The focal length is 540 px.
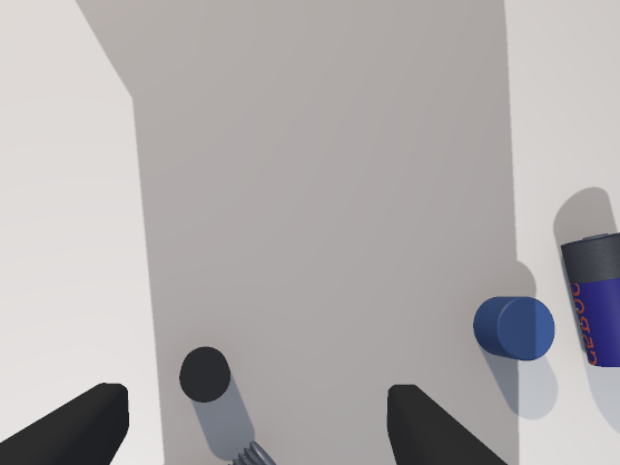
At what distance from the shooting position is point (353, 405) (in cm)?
25.7

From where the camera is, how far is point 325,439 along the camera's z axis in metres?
0.253

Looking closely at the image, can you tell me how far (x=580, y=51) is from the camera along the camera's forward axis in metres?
0.304

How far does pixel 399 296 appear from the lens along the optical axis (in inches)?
10.54

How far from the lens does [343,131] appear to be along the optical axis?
272mm

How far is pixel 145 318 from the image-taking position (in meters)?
0.243

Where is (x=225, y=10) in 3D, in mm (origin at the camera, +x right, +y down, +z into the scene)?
(-41, -108, 267)

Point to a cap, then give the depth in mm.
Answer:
(205, 375), 224 mm

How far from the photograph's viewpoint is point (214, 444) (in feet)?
0.796

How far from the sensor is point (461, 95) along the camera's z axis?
0.287m

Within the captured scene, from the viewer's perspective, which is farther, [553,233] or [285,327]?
[553,233]

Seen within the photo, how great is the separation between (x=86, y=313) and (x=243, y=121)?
114 millimetres

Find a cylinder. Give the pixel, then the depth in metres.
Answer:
(514, 327), 0.252 metres

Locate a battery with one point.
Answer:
(611, 299)

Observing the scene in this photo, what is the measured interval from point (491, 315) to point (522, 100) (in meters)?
0.118

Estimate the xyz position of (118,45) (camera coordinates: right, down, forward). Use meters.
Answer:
(-0.089, -0.088, 0.255)

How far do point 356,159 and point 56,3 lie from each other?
6.20 inches

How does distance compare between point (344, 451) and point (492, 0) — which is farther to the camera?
point (492, 0)

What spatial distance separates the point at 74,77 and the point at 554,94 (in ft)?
0.804
